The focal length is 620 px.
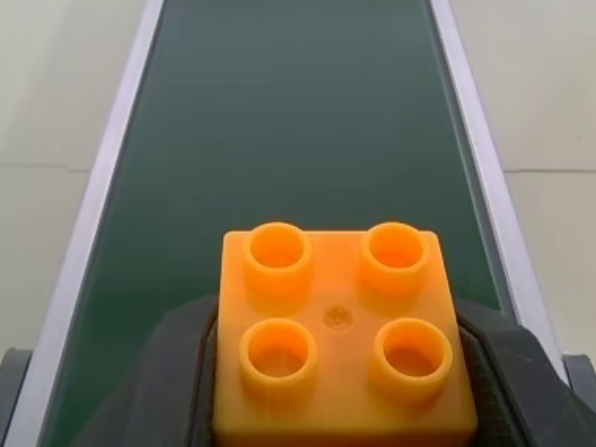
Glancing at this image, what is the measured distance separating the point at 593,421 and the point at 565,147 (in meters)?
0.21

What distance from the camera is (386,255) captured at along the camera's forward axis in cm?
8.7

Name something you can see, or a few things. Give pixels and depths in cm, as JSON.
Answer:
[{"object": "block", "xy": [338, 417], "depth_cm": 7.0}]

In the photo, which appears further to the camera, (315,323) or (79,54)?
(79,54)

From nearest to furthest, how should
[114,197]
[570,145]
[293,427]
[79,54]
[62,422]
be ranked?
[293,427]
[62,422]
[114,197]
[570,145]
[79,54]

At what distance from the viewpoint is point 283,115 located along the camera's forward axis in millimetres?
156

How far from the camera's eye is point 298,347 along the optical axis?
0.07m

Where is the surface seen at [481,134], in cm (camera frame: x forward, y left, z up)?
(15.2, -4.4, 2.1)

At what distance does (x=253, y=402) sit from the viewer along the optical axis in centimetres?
7.1

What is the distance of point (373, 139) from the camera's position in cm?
15.0

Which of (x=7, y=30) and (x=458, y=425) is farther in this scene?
(x=7, y=30)

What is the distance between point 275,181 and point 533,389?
82 millimetres

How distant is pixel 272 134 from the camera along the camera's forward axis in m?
0.15

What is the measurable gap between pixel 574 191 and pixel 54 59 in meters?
0.24

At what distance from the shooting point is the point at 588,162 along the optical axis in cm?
25.1

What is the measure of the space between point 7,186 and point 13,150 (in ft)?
0.07

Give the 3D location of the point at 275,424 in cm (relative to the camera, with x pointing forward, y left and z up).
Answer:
(6.9, 0.3, -2.3)

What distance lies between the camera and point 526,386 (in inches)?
2.67
